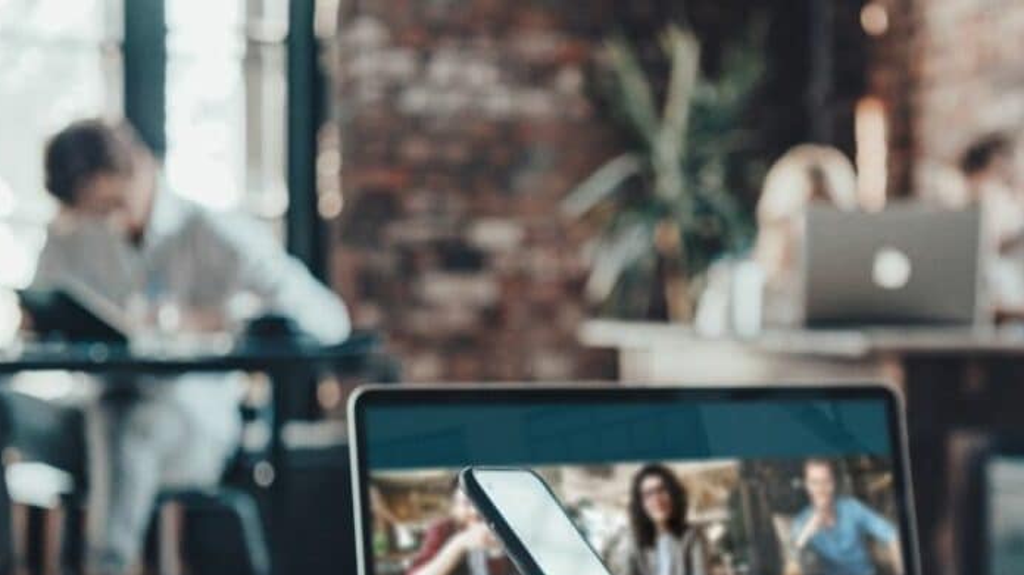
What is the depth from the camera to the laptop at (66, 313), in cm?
359.8
